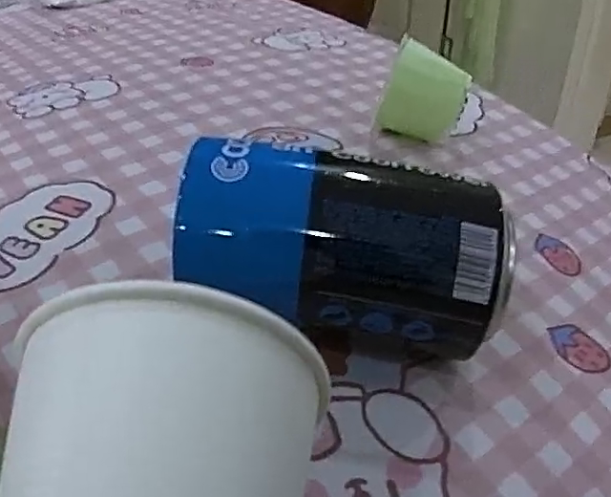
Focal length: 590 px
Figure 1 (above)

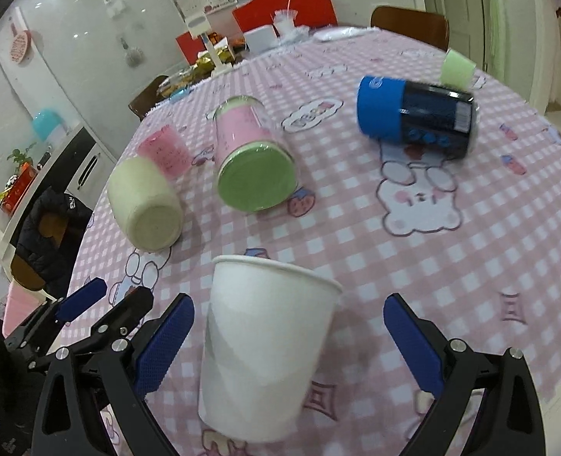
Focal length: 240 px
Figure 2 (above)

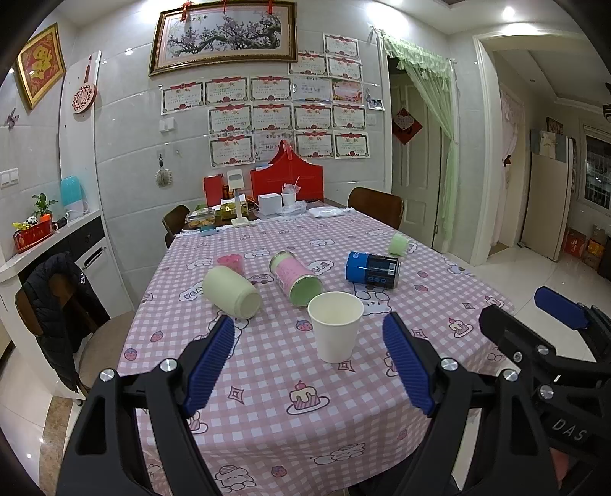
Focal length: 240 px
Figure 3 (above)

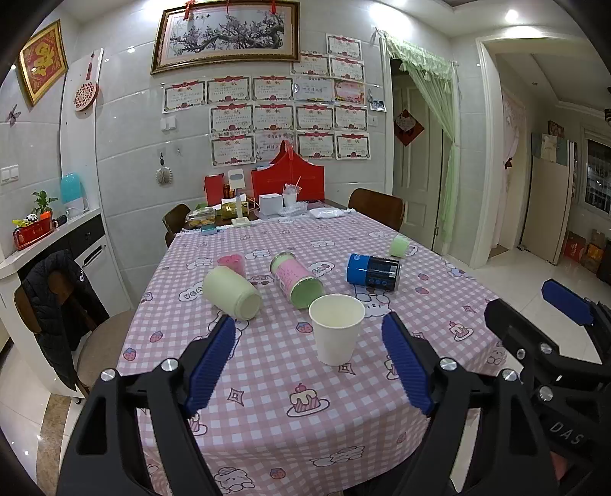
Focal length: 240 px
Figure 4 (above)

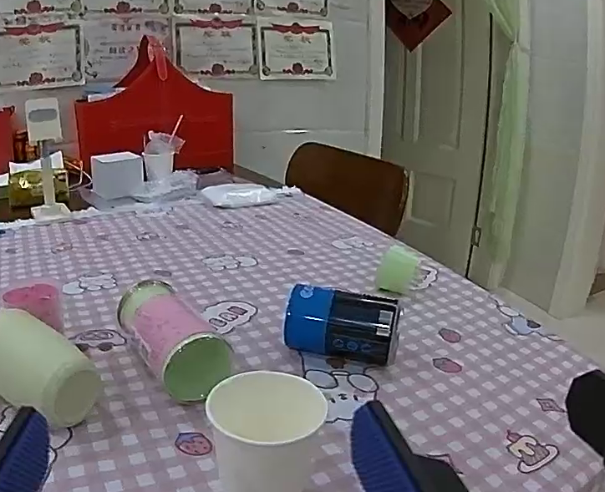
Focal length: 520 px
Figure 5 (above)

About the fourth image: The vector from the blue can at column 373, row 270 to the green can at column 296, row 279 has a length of 160 mm.
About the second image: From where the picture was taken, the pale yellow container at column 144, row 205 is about 182 mm away.
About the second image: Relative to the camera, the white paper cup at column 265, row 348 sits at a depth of 92 mm.
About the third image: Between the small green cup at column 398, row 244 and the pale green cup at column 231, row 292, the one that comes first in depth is the pale green cup.
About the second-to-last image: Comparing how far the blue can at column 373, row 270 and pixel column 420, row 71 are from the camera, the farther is pixel column 420, row 71.
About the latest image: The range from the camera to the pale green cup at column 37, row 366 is 346 mm.
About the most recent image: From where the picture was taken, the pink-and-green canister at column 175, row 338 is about 407 mm away.
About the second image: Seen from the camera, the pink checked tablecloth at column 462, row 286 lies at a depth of 120 mm.
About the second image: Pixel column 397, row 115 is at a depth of 167 mm.
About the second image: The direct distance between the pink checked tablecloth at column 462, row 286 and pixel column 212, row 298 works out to 153 mm.
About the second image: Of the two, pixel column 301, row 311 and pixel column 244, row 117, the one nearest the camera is pixel column 301, row 311.
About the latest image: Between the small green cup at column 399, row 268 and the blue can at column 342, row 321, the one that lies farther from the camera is the small green cup.
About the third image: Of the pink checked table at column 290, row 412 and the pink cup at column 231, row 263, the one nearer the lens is the pink checked table.
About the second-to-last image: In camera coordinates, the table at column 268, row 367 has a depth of 311 mm.
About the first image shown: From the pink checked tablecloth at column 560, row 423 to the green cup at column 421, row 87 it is 198 mm.
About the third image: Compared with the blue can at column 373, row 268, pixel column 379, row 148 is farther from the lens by 1130 mm.
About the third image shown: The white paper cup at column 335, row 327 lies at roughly 270 mm from the camera.
